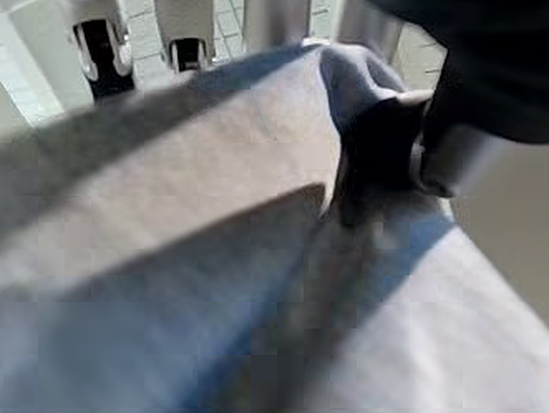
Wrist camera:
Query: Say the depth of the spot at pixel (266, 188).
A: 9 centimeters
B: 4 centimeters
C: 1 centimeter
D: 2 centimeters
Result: A: 9 centimeters
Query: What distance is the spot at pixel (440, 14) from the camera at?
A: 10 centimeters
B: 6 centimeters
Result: B: 6 centimeters
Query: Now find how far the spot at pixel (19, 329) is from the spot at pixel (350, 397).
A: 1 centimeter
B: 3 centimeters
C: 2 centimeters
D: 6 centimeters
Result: D: 6 centimeters
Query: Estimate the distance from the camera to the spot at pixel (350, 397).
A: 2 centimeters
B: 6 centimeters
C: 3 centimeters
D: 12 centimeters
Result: B: 6 centimeters
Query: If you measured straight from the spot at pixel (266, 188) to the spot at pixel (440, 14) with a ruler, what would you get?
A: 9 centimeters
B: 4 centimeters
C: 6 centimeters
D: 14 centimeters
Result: B: 4 centimeters
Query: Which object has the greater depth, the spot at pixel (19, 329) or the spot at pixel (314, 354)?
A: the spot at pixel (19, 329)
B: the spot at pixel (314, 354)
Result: A: the spot at pixel (19, 329)
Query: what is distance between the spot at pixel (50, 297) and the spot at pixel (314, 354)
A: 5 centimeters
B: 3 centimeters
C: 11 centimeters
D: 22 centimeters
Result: A: 5 centimeters
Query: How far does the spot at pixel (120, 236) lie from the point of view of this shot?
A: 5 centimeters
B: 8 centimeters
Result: B: 8 centimeters
